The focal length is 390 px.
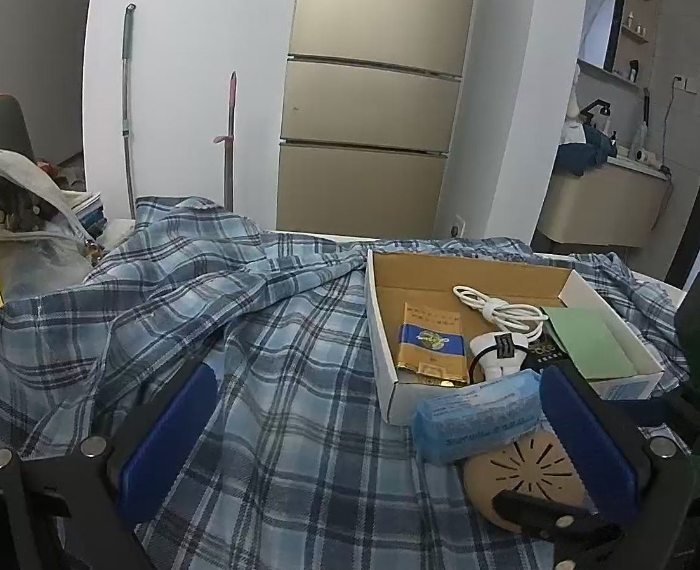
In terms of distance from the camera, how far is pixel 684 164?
4.656 ft

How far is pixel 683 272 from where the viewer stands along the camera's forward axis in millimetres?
1518

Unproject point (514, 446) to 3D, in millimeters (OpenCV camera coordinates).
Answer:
(101, 104, 216)

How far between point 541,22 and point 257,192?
132.0cm

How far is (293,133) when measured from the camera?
1.049 metres

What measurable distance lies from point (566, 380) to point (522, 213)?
1.466m

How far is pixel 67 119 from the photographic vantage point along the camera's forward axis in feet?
8.266

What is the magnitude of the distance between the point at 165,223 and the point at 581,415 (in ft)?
1.271

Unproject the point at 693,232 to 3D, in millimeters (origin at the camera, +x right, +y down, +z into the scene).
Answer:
(1781, -228, 1433)

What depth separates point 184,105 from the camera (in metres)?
1.367

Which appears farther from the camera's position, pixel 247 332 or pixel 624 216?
pixel 624 216

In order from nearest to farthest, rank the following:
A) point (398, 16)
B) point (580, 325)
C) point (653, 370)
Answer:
1. point (653, 370)
2. point (580, 325)
3. point (398, 16)

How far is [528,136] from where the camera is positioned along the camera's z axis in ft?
4.017

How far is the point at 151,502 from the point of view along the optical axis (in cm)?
6.9

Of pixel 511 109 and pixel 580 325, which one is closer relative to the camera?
pixel 580 325

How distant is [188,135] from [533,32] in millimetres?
1389

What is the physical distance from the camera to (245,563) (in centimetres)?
14.7

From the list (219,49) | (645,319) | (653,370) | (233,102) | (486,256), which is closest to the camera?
(653,370)

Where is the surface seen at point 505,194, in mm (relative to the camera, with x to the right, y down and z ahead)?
(575, -329, 1338)

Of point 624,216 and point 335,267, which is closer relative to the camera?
point 335,267

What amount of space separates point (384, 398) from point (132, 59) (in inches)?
65.48

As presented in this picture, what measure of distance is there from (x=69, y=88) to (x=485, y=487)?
3.810 metres

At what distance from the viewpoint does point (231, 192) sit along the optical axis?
128.6 centimetres
